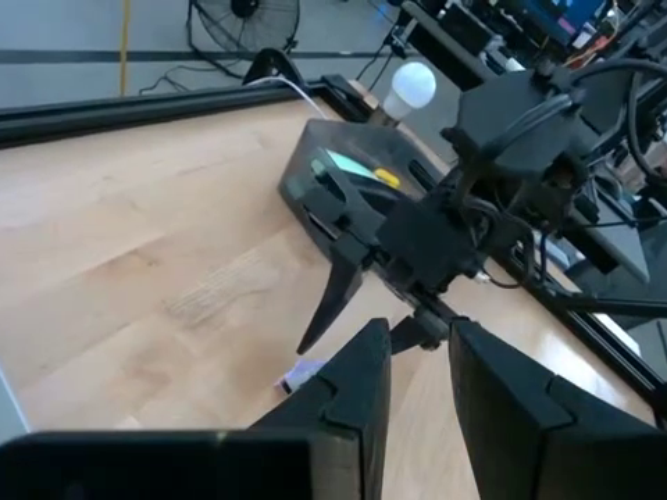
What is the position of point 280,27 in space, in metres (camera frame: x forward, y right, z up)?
(2.350, -0.268, 1.146)

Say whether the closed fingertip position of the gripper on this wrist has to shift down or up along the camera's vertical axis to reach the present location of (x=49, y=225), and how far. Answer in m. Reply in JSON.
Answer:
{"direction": "up", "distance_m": 0.036}

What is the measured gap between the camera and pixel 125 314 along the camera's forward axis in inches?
12.03

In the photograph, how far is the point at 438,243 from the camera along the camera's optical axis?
0.261 m

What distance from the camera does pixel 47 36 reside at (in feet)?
6.063

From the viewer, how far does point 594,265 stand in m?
0.931

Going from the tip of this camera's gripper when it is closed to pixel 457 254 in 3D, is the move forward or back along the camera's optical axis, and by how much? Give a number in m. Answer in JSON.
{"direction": "forward", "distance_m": 0.149}

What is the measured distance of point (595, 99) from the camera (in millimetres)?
311

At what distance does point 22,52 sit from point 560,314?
196.9 cm

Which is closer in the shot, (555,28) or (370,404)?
(370,404)

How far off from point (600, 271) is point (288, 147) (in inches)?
29.92

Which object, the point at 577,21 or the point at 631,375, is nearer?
the point at 631,375

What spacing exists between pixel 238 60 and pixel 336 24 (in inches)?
67.22

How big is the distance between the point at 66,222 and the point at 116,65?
1.936m

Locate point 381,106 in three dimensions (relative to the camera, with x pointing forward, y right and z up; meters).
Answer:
(0.607, 0.066, 0.195)

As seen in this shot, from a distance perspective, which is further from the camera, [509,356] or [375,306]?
[375,306]

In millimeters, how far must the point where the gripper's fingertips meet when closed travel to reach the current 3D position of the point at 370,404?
46

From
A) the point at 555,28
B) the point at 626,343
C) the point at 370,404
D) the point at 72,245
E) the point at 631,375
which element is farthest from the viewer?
the point at 555,28

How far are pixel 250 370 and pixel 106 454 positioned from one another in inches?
11.87

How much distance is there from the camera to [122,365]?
11.15 inches

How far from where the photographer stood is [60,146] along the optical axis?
36.8 centimetres

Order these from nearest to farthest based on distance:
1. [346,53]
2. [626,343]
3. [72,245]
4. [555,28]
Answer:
[72,245]
[626,343]
[555,28]
[346,53]

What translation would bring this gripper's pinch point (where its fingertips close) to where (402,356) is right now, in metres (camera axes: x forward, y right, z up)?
(0.315, 0.045, -0.081)

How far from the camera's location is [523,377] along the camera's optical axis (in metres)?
0.071

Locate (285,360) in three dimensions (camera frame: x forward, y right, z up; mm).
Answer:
(348, -36, -85)

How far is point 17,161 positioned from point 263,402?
243 mm

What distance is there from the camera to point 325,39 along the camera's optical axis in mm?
3411
